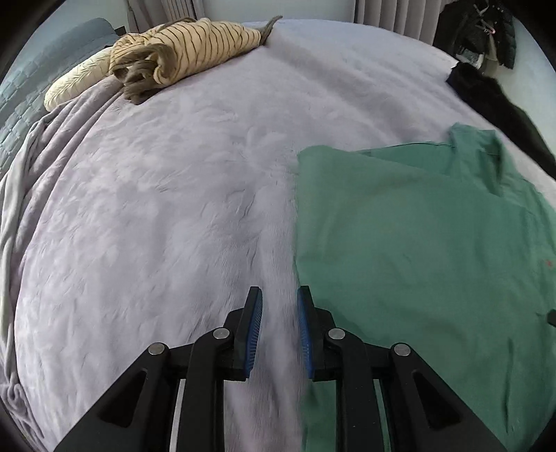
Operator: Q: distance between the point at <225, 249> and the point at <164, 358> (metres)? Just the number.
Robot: 0.111
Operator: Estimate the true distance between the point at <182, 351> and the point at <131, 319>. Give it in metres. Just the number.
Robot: 0.124
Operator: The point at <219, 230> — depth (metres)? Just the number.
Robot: 0.176
